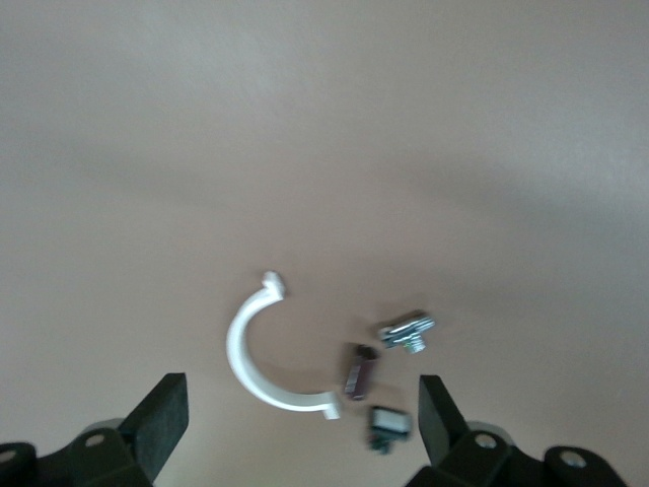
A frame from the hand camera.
Q: How far does the camera sit from the spot at (x=293, y=178)? Reply in plain English.
A: The estimated depth of the spot at (x=293, y=178) from the camera is 417 mm.
Q: Is the spot at (x=367, y=64) farther from the camera than the spot at (x=168, y=225)?
A: no
Q: how far away is the spot at (x=477, y=289) from the camera in this shot
Reply in plain English.
A: The spot at (x=477, y=289) lies at roughly 438 mm from the camera.
Q: Estimate the camera's range to the spot at (x=98, y=23). Reply in plain English.
A: Seen from the camera, the spot at (x=98, y=23) lies at a depth of 386 mm.
Q: how far is the spot at (x=542, y=304) from the spot at (x=367, y=64) in real life
Reply in plain English.
A: In the real scene, the spot at (x=367, y=64) and the spot at (x=542, y=304) are separated by 319 mm, point to point.
Q: the depth at the spot at (x=542, y=304)? Reply in plain English.
A: The scene depth at the spot at (x=542, y=304) is 437 mm.
Q: How far are the spot at (x=293, y=178) and the spot at (x=477, y=289) from each other? Reply in plain English.
A: The segment joining the spot at (x=293, y=178) and the spot at (x=477, y=289) has a length of 237 mm.
Q: The spot at (x=493, y=210) — depth? Reply in plain English.
A: Relative to the camera, the spot at (x=493, y=210) sits at a depth of 410 mm.
